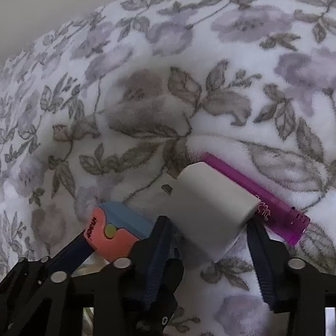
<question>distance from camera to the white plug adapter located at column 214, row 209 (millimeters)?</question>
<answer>It's 107 mm away.</answer>
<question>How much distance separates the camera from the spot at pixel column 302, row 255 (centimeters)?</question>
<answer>It's roughly 10.9 cm from the lens.</answer>
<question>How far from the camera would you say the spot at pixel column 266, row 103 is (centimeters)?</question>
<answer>I'd estimate 13.9 cm.</answer>
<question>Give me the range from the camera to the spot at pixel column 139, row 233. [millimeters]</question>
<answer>About 139 mm from the camera.</answer>
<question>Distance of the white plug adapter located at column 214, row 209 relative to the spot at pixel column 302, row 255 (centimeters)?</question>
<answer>6.7 cm</answer>
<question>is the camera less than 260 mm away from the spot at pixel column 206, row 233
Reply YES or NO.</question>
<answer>YES</answer>
